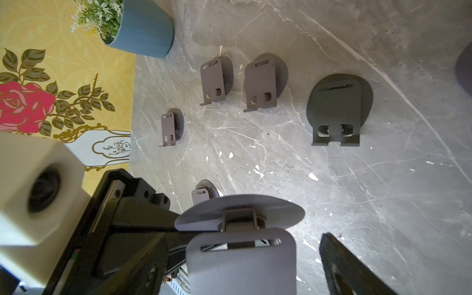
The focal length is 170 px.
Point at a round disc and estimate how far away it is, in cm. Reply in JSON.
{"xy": [177, 114], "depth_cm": 44.1}
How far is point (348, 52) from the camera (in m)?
0.236
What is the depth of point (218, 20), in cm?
35.3
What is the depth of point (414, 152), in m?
0.204
